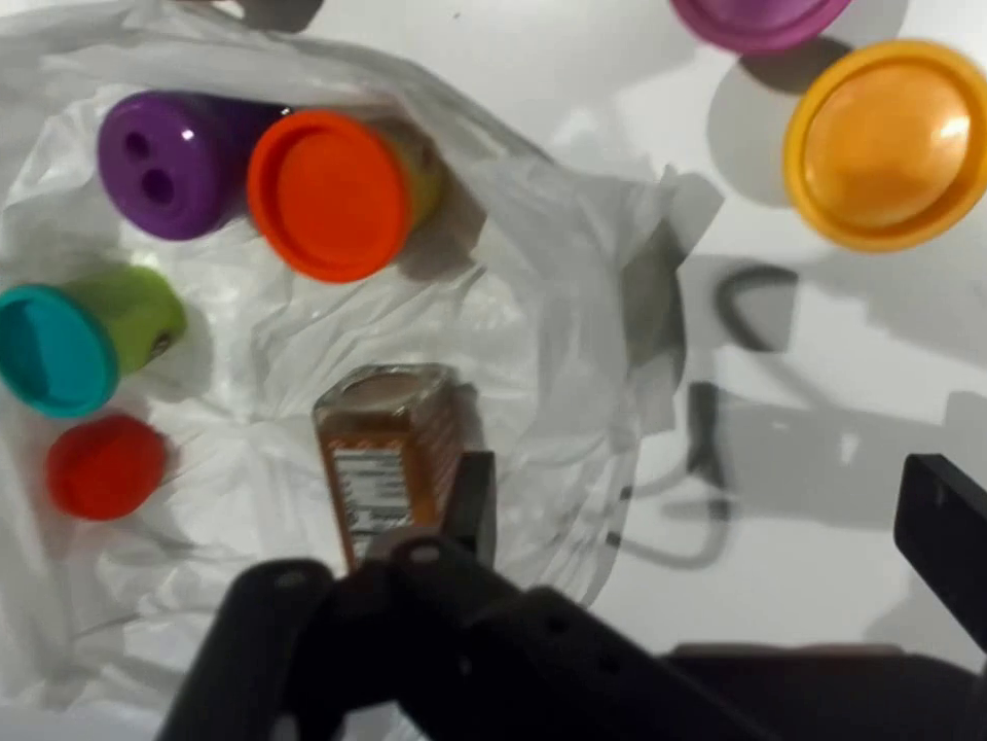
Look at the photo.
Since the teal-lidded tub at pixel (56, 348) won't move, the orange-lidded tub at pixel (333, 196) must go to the left in the image to meet it.
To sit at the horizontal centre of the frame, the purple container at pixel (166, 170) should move right.
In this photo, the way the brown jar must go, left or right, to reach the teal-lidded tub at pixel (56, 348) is left.
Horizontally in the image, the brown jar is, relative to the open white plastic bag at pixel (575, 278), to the left.
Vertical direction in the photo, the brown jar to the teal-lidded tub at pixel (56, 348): up.
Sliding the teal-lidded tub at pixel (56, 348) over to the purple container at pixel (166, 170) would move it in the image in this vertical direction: up.
